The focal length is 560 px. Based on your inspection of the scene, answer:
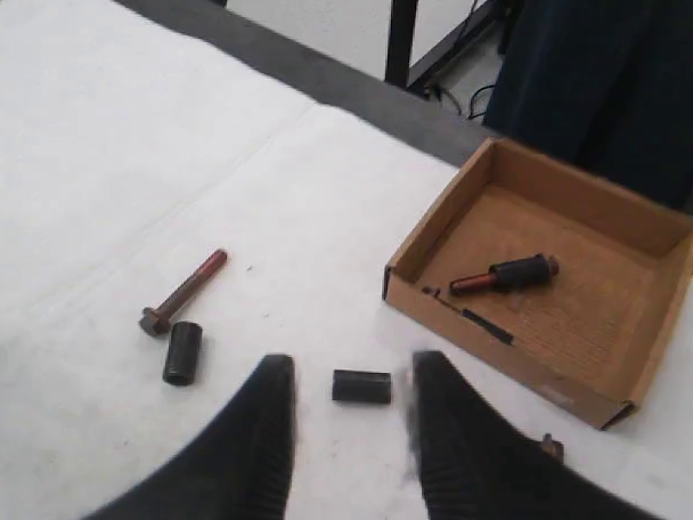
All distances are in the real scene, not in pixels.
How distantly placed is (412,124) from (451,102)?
1.229 m

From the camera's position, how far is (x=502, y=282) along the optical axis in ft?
1.208

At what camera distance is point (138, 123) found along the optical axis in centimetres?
46.6

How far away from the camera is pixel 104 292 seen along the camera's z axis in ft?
1.198

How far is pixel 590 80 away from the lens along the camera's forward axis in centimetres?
94.1

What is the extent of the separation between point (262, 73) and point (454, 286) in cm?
28.6

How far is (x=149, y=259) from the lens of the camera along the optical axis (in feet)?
1.256

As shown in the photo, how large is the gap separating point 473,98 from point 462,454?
1698mm

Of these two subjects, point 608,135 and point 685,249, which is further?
point 608,135

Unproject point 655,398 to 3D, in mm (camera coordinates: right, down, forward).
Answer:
(185, 82, 338)

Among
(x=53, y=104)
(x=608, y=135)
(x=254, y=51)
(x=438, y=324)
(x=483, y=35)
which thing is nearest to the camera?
(x=438, y=324)

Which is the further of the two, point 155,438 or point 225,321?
point 225,321

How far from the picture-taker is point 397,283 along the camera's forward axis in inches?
13.44

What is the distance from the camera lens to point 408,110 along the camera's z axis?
0.496 m

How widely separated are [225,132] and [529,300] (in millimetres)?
275

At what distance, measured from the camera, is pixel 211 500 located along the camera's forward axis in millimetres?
69

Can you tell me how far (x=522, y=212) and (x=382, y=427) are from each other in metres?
0.200

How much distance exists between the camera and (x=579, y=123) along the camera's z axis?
100.8 centimetres

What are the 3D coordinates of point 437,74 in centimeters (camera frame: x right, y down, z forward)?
(27.3, -55.8, 166.4)

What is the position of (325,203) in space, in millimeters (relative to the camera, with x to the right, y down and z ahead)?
(-16, -43, 422)

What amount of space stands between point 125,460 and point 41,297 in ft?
0.416

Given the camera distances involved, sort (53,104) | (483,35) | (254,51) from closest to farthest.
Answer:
(53,104) → (254,51) → (483,35)

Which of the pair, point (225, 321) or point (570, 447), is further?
point (225, 321)
